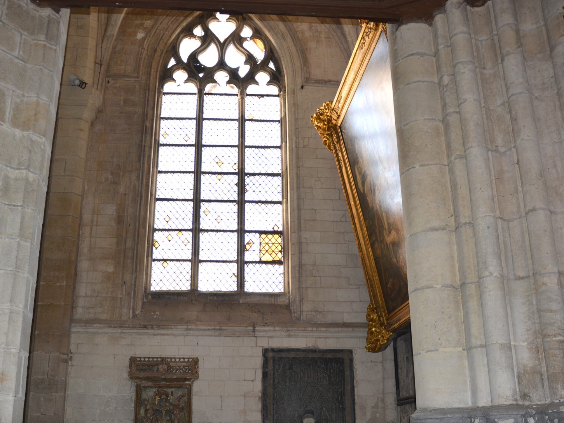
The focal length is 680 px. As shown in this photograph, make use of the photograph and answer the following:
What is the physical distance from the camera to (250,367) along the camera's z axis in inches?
335

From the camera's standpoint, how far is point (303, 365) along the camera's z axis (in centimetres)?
863

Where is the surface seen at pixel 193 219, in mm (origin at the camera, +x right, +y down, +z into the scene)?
(-1246, 117, 9487)

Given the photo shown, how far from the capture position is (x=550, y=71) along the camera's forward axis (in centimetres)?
396

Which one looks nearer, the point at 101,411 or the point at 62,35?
the point at 62,35

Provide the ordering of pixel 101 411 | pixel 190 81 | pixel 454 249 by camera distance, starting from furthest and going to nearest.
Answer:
pixel 190 81
pixel 101 411
pixel 454 249

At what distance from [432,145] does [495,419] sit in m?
1.55

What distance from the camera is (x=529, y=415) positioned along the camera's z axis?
3.24 m

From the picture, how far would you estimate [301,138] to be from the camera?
9.82 m

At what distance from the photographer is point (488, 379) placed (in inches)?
136

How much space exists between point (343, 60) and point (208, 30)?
7.08 ft

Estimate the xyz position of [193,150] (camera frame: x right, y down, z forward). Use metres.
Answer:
(-1.30, -0.89, 9.92)

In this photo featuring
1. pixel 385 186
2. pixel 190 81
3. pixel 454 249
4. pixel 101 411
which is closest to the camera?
pixel 454 249

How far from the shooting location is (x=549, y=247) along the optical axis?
3.56 m

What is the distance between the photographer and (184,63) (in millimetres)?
10398

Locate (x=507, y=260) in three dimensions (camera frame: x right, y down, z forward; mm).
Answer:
(1174, 257, 3615)

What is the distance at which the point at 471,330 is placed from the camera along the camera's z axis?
355cm

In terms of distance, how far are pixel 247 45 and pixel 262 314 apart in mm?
4386

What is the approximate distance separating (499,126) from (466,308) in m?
1.07

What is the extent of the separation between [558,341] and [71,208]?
6.51 m

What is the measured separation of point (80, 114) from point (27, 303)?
19.1 ft

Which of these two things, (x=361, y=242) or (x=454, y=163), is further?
(x=361, y=242)

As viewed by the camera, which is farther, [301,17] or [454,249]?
[301,17]
